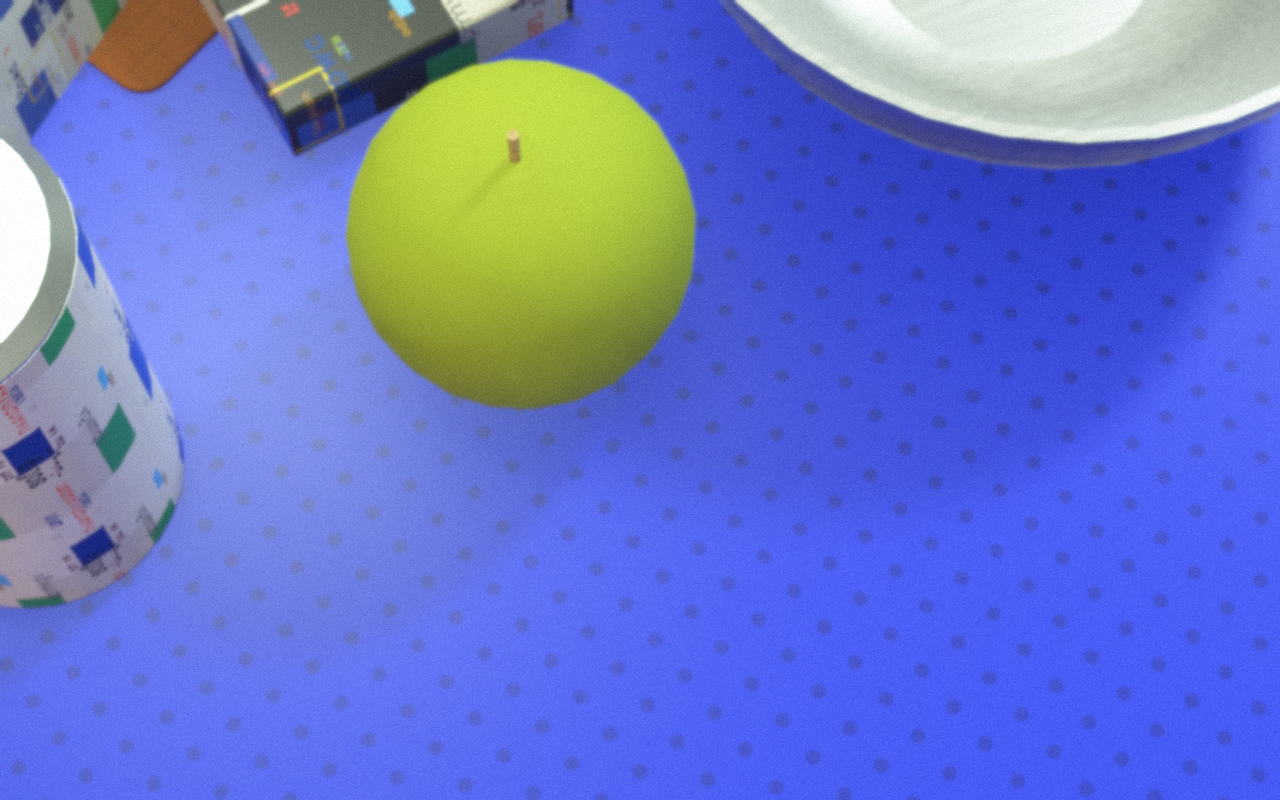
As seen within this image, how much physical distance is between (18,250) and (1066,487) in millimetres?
248

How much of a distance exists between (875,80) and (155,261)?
0.182 m

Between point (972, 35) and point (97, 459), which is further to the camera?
point (972, 35)

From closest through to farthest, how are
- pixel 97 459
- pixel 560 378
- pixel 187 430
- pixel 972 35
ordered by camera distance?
pixel 97 459 < pixel 560 378 < pixel 187 430 < pixel 972 35

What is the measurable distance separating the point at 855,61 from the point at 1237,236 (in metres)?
0.104

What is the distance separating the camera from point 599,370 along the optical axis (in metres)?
0.495

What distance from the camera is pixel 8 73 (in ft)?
1.750

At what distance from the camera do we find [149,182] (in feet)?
1.827

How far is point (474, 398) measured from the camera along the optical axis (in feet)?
1.652

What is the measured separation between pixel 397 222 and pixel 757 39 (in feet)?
0.311

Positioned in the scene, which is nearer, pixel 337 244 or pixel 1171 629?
pixel 1171 629

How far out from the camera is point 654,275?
19.24 inches

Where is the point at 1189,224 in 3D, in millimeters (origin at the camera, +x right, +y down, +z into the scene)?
(136, -43, 555)

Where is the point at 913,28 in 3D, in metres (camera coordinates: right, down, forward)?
(0.069, -0.094, 0.571)

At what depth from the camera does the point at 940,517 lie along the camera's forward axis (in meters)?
0.526

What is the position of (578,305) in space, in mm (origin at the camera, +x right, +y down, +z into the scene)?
(-13, -20, 479)

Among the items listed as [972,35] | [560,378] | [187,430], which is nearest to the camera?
[560,378]

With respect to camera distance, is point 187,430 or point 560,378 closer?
point 560,378

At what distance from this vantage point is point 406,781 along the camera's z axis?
501mm

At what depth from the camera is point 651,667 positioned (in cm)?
51.1

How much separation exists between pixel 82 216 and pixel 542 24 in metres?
0.124

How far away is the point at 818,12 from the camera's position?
1.854 ft

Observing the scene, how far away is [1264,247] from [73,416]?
290 millimetres
